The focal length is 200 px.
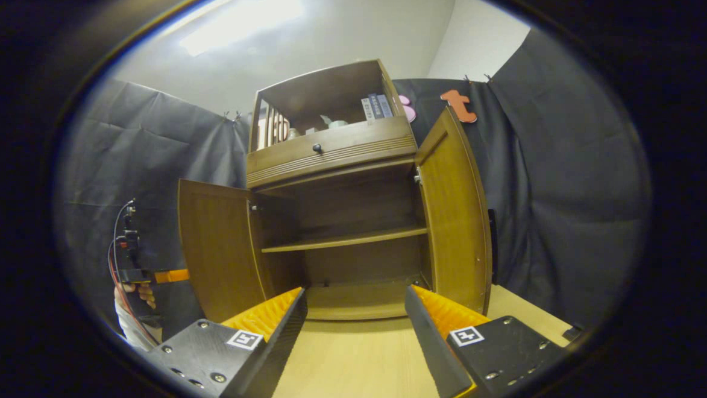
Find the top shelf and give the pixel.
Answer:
[314, 108]

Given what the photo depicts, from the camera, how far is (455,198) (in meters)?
0.306

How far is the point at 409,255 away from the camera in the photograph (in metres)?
0.818

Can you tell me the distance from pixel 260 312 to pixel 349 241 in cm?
46.3

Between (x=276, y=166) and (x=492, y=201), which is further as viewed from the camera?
(x=492, y=201)

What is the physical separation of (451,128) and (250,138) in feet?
2.171

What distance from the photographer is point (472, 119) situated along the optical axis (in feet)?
2.839

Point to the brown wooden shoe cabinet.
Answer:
(334, 151)

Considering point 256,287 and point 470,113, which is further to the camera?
point 470,113

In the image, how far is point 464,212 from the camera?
275mm

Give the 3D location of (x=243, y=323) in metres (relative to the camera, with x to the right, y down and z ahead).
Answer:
(-0.062, 0.077, 0.073)

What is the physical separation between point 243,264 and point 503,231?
1145mm

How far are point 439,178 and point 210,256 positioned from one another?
566 millimetres

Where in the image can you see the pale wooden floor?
(353, 362)

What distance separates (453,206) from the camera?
1.057ft

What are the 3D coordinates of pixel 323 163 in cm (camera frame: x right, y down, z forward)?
(-8.5, -11.6, 54.5)

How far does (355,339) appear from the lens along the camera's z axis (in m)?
0.446

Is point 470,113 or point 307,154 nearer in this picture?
point 307,154

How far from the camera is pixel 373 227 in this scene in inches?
32.51

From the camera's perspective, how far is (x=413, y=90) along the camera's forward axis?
0.939 meters
